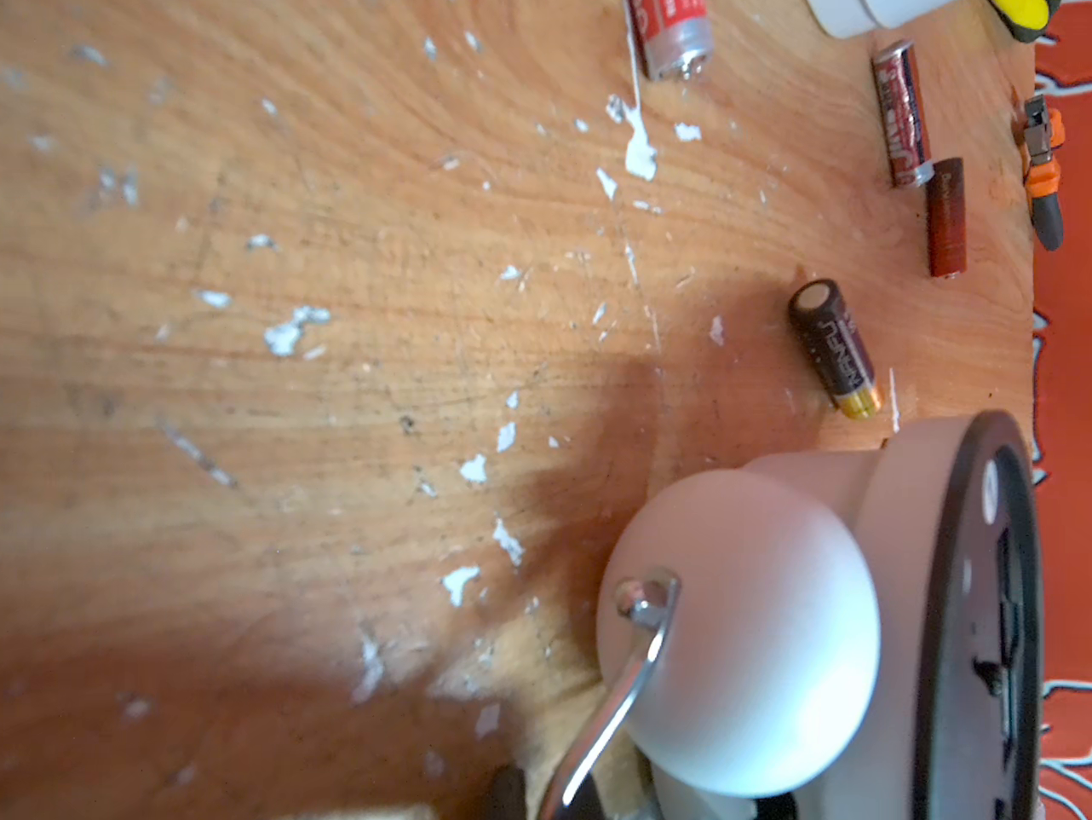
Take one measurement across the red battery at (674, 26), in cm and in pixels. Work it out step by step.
True size ≈ 1.4 cm
Edge pixels: (637, 33), (707, 20)
Apparent size = √((707 - 637)² + (33 - 20)²) = 71 px
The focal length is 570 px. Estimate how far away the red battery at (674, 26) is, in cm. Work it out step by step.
Distance from the camera = focal length × true size / apparent size = 570 × 1.4 / 71 = 11.2 cm
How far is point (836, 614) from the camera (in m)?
0.083
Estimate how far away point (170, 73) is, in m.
0.064
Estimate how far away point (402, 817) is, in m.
0.085
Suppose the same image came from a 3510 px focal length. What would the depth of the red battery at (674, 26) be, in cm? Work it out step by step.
Distance from the camera = focal length × true size / apparent size = 3510 × 1.4 / 71 = 69.2 cm
